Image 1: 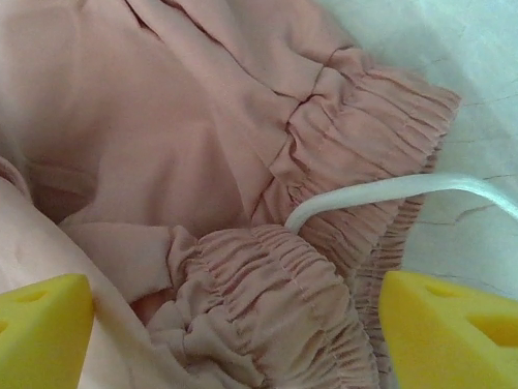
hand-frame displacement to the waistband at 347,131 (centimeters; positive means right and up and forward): [3.5, 2.1, 4.4]
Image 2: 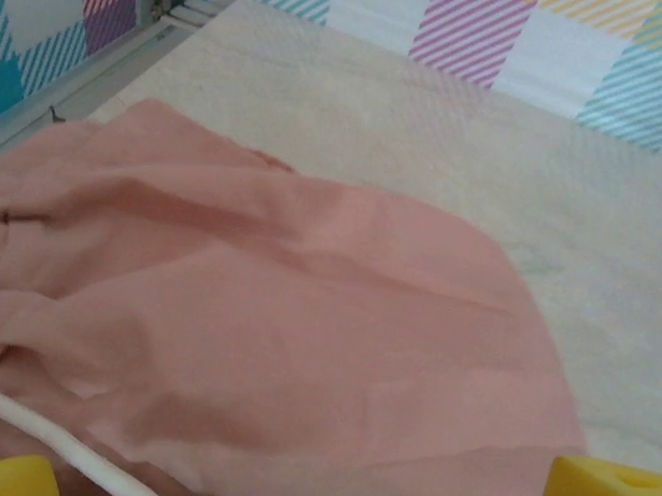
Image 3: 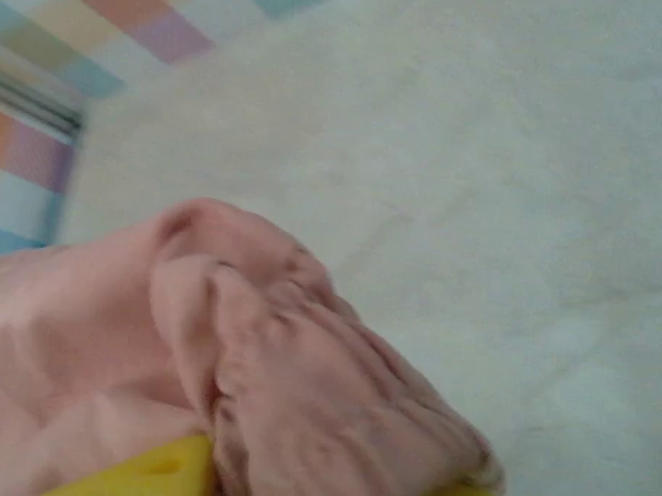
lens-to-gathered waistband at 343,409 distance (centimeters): 7.2
